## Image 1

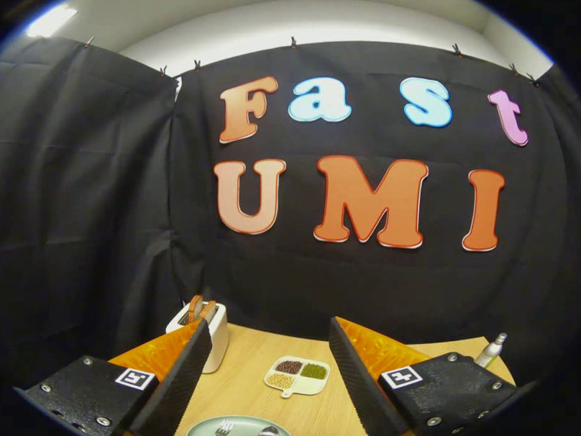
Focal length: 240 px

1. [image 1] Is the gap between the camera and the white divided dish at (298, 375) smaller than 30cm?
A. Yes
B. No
B
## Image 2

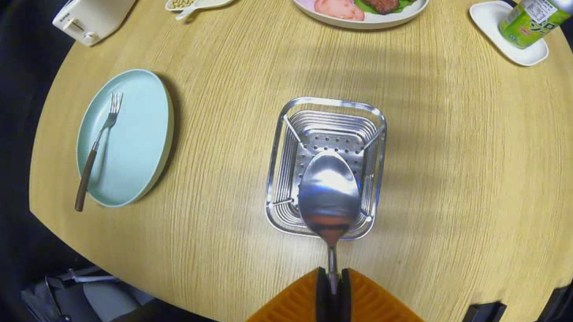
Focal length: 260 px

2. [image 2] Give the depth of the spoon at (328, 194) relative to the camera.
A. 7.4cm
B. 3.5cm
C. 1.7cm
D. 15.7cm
D
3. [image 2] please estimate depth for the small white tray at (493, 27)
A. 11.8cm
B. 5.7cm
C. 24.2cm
C
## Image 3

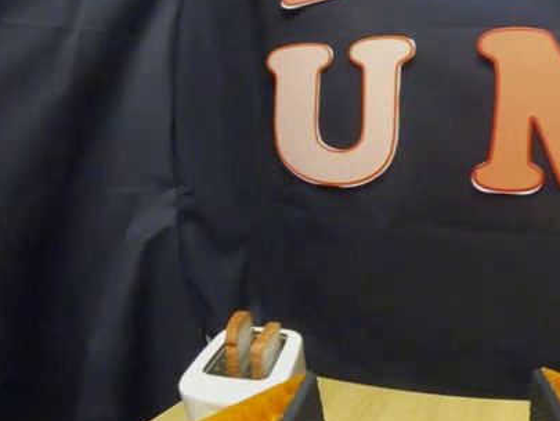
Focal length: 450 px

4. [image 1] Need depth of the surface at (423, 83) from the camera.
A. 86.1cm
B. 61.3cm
B
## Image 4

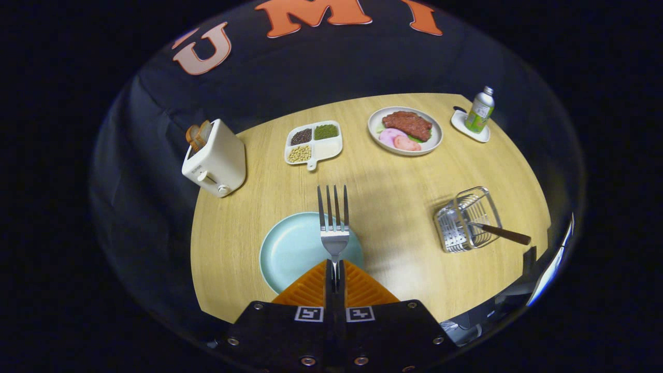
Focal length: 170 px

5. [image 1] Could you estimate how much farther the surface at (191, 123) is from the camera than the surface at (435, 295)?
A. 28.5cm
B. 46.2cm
A
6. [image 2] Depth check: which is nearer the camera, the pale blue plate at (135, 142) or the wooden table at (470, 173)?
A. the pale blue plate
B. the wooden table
B
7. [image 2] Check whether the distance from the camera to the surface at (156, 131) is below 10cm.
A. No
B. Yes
A
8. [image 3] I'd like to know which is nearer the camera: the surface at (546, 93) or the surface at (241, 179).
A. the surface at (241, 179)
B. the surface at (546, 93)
B
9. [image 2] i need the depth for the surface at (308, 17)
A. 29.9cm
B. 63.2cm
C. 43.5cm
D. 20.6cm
A
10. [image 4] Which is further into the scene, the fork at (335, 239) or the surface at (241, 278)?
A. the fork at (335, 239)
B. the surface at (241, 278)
B
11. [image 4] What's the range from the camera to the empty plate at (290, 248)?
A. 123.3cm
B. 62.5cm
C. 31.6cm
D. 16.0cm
C
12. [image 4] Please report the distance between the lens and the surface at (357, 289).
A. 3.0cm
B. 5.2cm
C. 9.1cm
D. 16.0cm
C
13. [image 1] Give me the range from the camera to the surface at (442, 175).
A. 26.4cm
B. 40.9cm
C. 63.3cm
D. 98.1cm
C
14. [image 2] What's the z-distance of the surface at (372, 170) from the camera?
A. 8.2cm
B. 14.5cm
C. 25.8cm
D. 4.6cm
C
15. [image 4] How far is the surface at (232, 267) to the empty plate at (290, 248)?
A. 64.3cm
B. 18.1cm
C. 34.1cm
B
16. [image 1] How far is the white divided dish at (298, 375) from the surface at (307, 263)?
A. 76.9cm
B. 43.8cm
B
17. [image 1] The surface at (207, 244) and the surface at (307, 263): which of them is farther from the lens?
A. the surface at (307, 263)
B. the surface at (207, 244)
B
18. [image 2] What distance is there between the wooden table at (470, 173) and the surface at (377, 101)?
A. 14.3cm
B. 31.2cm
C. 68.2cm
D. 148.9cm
A
